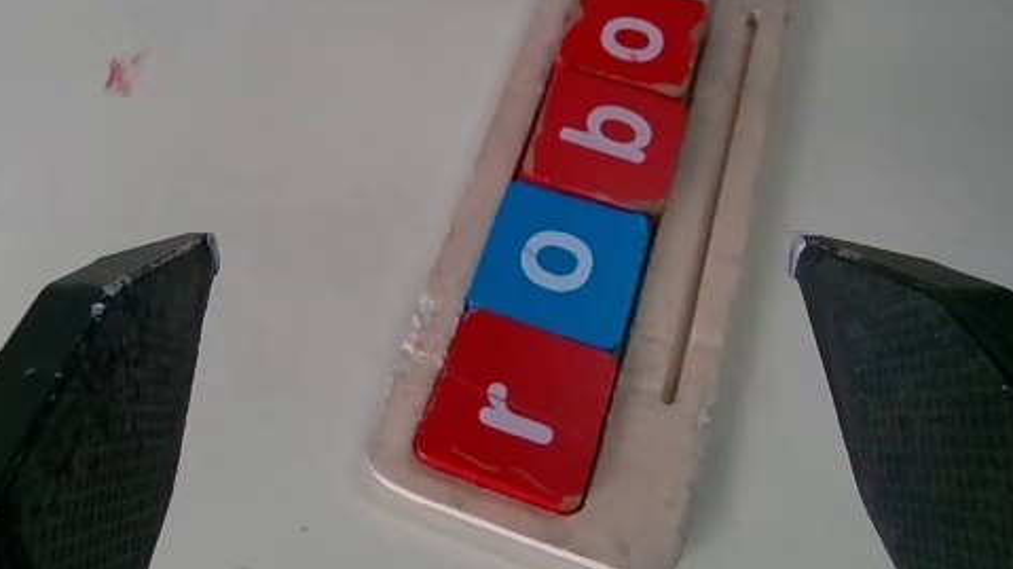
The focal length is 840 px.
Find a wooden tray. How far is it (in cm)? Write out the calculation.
Position in the image: (711, 240)
Edges: (461, 194), (742, 265)
Size in the image = √((742 − 461)² + (265 − 194)²) = 290 px
True size ≈ 6.1 cm
Depth = focal length × true size ÷ size in the image = 840 × 6.1 ÷ 290 = 17.7 cm
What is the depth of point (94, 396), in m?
0.070
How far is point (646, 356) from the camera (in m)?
0.164
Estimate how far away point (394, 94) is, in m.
0.202
